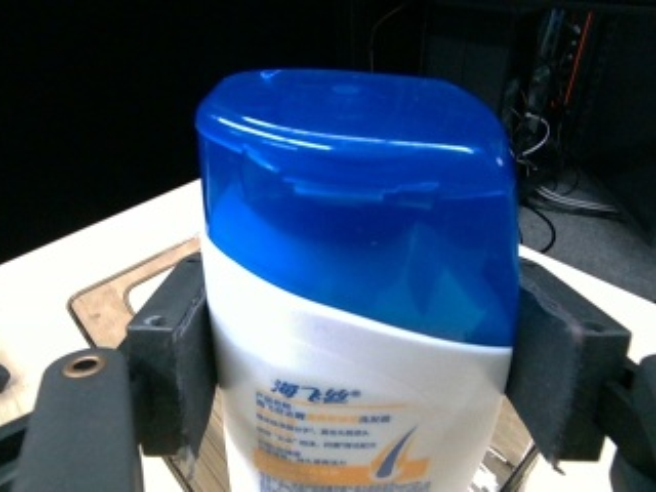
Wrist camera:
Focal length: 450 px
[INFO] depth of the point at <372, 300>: 7 cm.
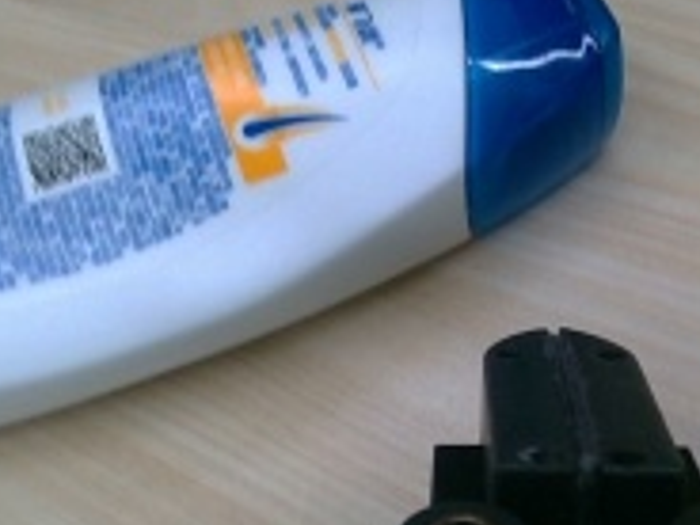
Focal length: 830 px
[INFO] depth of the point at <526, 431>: 8 cm.
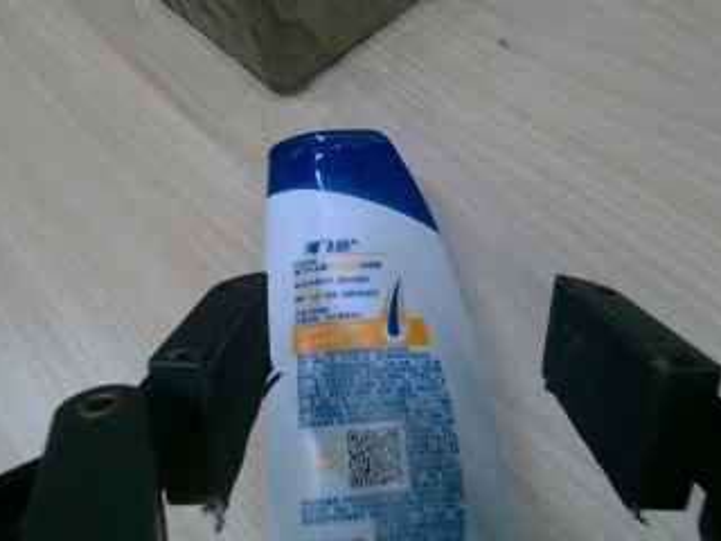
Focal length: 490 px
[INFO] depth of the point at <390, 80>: 21 cm.
